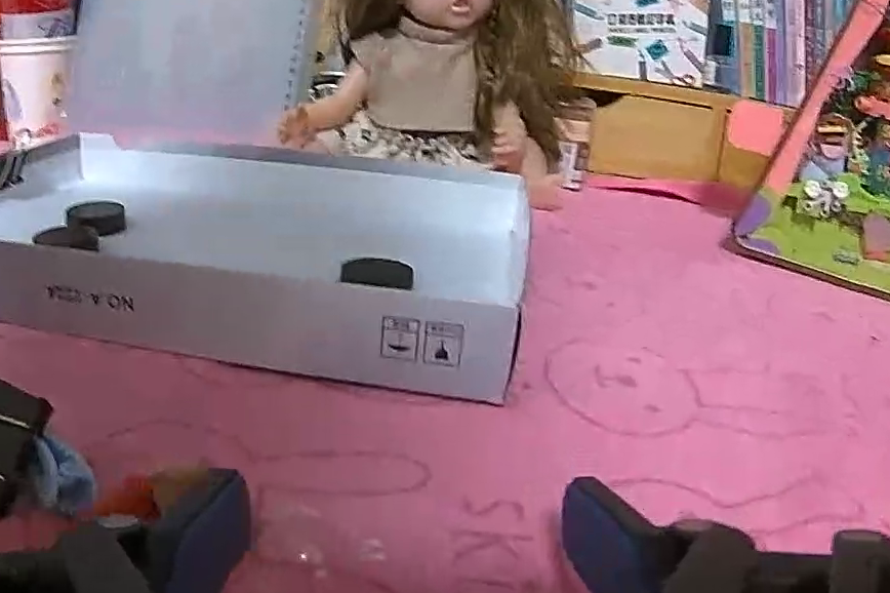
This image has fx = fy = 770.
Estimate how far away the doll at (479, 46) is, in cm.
58.9
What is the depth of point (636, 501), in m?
0.21
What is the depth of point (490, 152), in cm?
56.1
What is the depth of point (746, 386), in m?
0.29
